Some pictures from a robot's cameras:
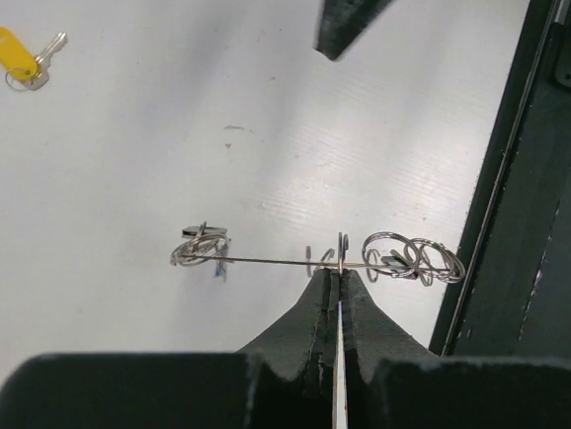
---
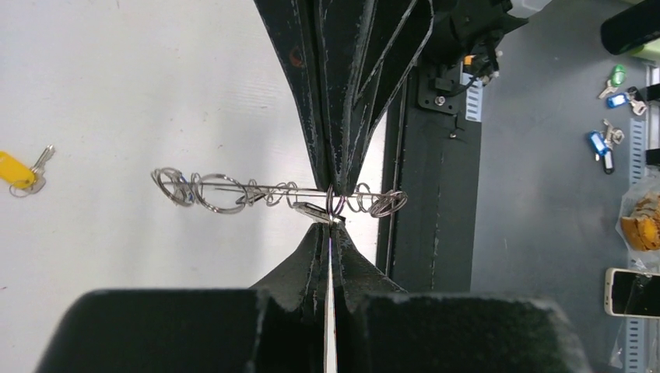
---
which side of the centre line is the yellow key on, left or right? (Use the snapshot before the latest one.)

Left

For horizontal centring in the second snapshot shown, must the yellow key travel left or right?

Right

